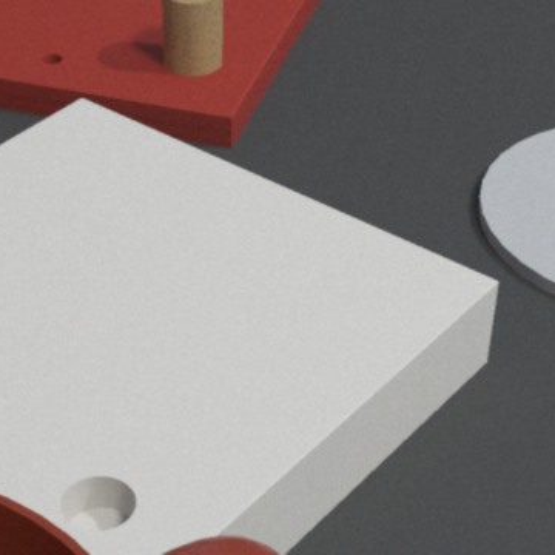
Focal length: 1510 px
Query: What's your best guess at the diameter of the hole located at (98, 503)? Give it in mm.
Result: Around 15 mm.
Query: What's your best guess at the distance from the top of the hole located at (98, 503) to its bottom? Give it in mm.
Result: Around 9 mm.
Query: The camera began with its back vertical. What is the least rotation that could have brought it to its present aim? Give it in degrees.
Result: Around 37 degrees.
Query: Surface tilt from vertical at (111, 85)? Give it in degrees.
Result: Around 90 degrees.
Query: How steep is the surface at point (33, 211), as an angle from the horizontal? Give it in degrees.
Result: Around 0 degrees.
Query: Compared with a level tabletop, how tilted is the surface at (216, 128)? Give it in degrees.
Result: Around 90 degrees.
